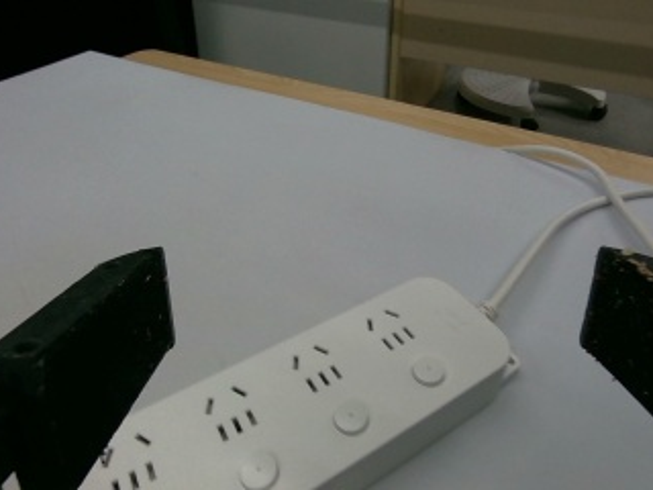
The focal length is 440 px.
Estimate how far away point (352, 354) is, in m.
0.20
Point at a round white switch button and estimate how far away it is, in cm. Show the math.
Position in the image: (262, 458)
Edges: (239, 470), (278, 470)
Apparent span = 278 - 239 = 39 px
Real span ≈ 1.5 cm
Distance from the camera = focal length · real span / apparent span = 440 · 1.5 / 39 = 16.9 cm
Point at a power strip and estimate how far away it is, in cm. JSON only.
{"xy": [315, 415], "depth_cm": 18.3}
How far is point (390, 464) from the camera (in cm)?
18.7
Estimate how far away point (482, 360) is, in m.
0.20
